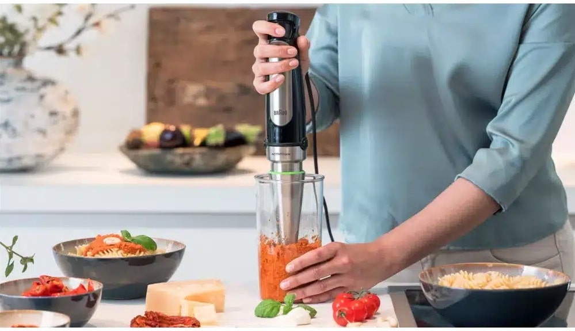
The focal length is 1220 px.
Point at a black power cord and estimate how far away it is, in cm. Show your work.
Location: (316, 149)
Edges: (307, 73), (332, 242)
Apparent size = √((332 − 307)² + (242 − 73)²) = 171 px
True size ≈ 24.2 cm
Distance = focal length × true size ÷ apparent size = 1220 × 24.2 ÷ 171 = 172.7 cm
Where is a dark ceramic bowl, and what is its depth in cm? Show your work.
Location: (495, 299)
Edges: (423, 293), (564, 297)
Apparent size = √((564 − 423)² + (297 − 293)²) = 141 px
True size ≈ 16.6 cm
Distance = focal length × true size ÷ apparent size = 1220 × 16.6 ÷ 141 = 143.6 cm
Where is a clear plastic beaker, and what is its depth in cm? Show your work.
Location: (286, 225)
Edges: (269, 298), (297, 176)
Apparent size = √((297 − 269)² + (298 − 176)²) = 125 px
True size ≈ 16.5 cm
Distance = focal length × true size ÷ apparent size = 1220 × 16.5 ÷ 125 = 161.0 cm
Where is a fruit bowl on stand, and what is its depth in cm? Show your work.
Location: (189, 147)
Edges: (120, 151), (255, 146)
Apparent size = √((255 − 120)² + (151 − 146)²) = 135 px
True size ≈ 29.6 cm
Distance = focal length × true size ÷ apparent size = 1220 × 29.6 ÷ 135 = 267.5 cm
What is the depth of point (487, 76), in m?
1.836
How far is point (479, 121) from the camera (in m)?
1.877
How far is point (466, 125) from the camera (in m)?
1.877
